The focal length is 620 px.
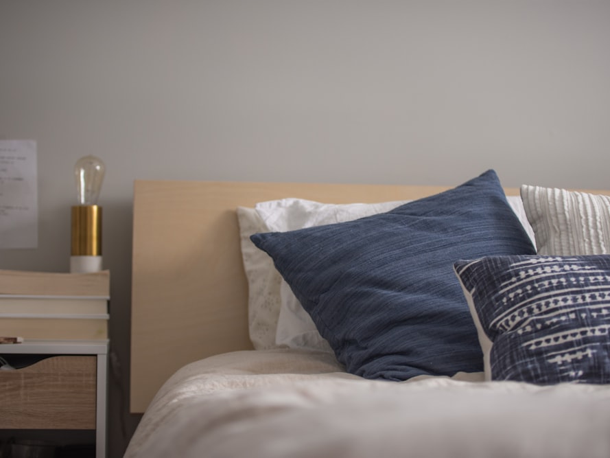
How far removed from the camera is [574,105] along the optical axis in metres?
2.05

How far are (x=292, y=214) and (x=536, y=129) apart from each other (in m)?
0.95

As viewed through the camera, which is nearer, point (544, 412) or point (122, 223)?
point (544, 412)

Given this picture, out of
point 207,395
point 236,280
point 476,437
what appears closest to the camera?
point 476,437

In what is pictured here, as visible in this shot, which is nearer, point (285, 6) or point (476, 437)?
point (476, 437)

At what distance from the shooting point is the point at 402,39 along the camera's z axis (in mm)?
1991

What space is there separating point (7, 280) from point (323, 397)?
1399mm

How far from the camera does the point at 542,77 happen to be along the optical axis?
2.04 metres

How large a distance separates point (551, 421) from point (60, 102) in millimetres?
1795

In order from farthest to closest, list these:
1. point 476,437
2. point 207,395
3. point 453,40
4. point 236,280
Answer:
1. point 453,40
2. point 236,280
3. point 207,395
4. point 476,437

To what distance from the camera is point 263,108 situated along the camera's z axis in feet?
6.30

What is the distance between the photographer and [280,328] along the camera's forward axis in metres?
1.45

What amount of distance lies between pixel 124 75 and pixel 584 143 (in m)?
1.50

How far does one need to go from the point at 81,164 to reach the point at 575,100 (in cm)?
158

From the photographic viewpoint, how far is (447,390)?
44 centimetres

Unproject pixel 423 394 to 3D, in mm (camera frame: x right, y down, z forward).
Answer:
(78, 109, 407)

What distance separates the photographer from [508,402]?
386 mm

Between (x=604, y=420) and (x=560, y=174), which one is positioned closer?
(x=604, y=420)

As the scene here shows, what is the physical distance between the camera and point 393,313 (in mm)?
1108

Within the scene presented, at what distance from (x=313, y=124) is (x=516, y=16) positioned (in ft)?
2.53

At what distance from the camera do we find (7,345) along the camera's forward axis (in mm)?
1457

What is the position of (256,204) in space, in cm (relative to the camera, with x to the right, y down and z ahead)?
(-13, -7, 170)

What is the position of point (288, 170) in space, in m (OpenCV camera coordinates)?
(-0.05, -0.18, 1.92)
